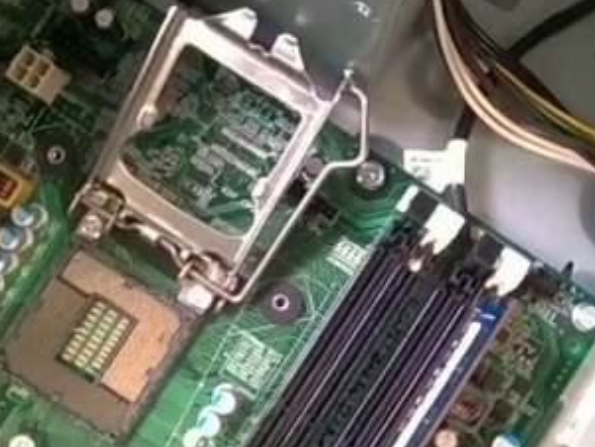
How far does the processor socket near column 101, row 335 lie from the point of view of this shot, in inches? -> 8.5 inches
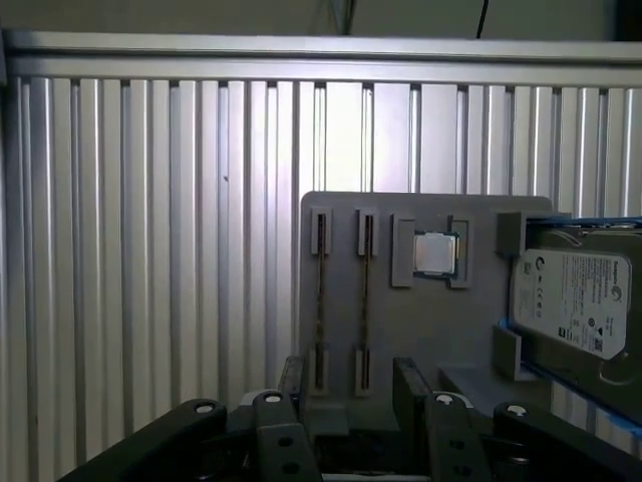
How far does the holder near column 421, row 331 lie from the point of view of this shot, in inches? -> 12.8 inches
